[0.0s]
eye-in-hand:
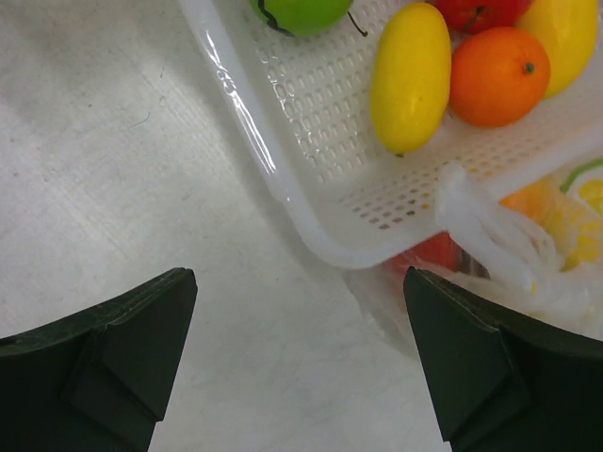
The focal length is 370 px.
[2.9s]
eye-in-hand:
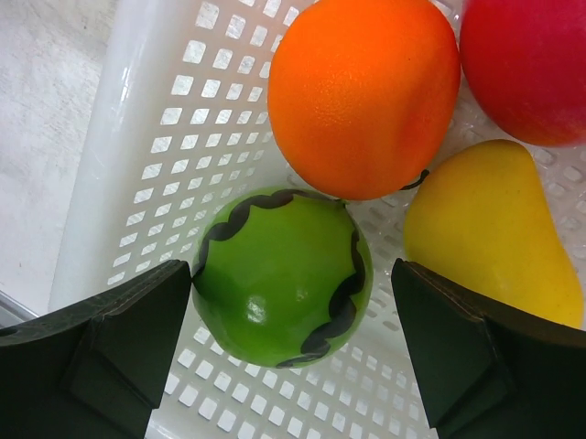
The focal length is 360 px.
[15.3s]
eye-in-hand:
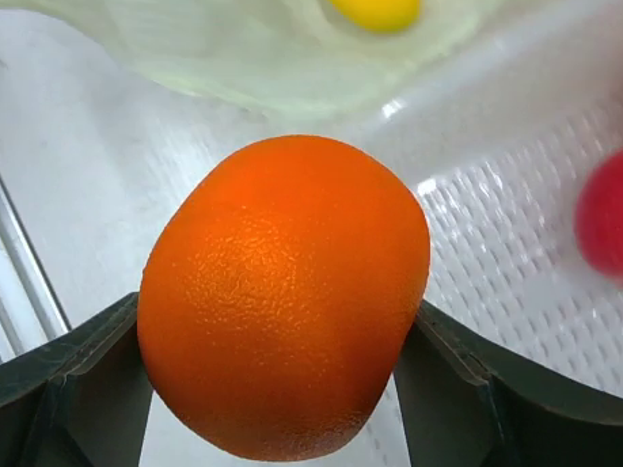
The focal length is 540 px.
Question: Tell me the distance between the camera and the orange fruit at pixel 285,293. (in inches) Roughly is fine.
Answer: Approx. 4 inches

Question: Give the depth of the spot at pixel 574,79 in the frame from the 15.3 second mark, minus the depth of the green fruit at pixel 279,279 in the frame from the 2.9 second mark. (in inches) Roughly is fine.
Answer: 8 inches

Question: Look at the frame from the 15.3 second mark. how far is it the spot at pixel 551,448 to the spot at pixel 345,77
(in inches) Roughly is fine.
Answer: Approx. 12 inches

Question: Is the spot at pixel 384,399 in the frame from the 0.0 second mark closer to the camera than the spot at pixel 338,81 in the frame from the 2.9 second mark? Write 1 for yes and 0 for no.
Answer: 0

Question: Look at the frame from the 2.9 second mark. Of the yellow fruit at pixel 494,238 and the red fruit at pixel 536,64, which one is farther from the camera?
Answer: The yellow fruit

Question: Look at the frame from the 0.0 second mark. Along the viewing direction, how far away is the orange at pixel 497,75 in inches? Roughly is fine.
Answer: Approx. 10 inches

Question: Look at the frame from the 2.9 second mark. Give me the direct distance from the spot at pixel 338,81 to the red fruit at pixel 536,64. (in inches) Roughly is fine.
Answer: Approx. 2 inches

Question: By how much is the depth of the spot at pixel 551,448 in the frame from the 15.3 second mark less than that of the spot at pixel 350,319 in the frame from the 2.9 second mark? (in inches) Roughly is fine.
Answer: 3 inches

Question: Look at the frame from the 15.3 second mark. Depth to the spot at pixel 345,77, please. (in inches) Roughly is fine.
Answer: Approx. 14 inches

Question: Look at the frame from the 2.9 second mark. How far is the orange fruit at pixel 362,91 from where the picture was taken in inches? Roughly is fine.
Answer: Approx. 4 inches

